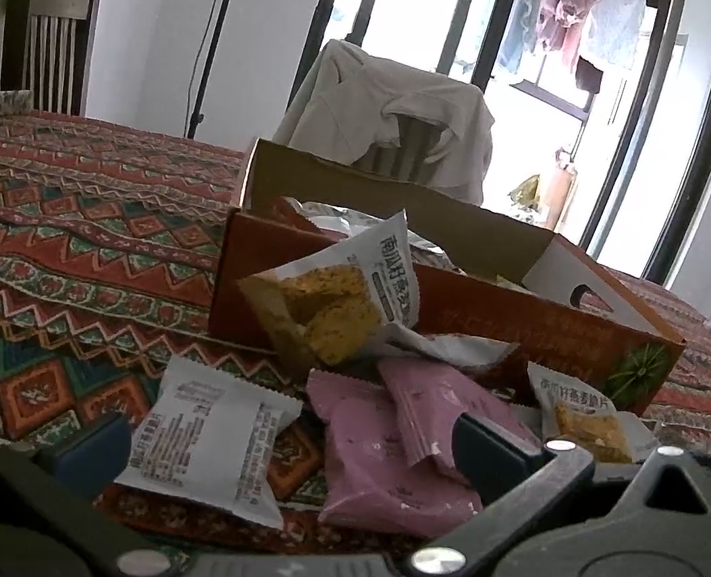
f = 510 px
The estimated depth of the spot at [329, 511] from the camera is 16.0 centimeters.
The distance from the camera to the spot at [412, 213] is 48.1 centimeters.
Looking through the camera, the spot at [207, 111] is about 177.5 centimeters away.
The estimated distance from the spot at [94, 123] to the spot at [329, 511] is 63.8 centimeters.
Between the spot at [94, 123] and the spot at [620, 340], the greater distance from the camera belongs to the spot at [94, 123].
